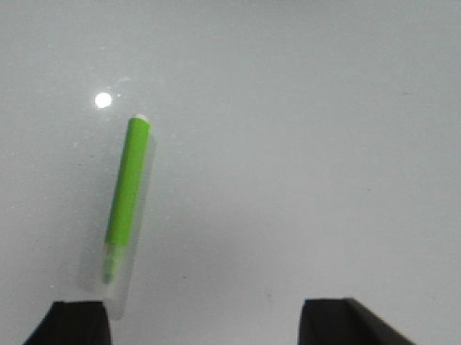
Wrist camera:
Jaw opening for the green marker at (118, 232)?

Around 1.5 cm.

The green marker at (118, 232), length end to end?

Around 12.0 cm.

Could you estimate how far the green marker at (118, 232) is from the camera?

Around 30.7 cm.

